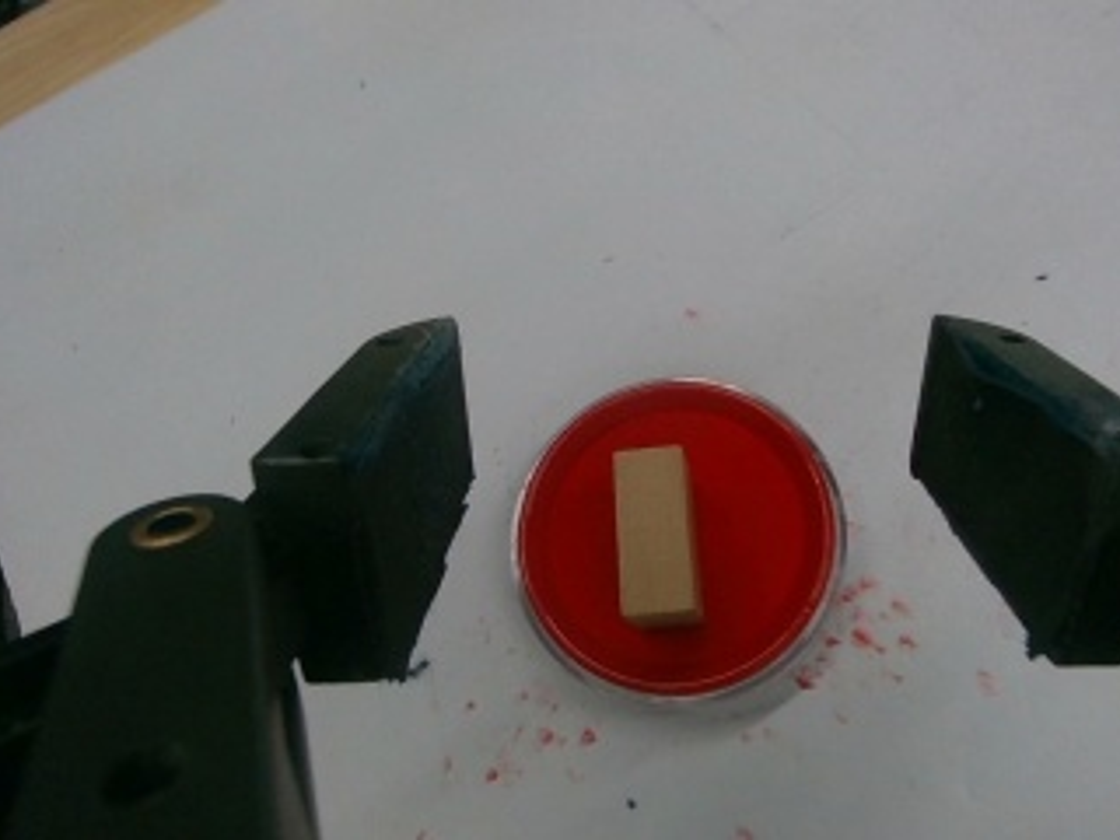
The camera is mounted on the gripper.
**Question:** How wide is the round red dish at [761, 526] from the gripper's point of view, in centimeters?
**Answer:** 7.8 centimeters

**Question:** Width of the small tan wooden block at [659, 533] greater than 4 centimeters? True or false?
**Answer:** False

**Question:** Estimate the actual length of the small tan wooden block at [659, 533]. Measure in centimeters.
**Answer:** 4.0 centimeters

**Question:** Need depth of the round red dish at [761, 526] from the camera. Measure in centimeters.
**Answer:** 18.2 centimeters

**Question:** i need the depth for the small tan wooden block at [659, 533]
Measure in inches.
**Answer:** 6.8 inches

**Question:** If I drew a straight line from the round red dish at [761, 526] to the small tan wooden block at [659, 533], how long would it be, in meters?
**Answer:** 0.026 meters

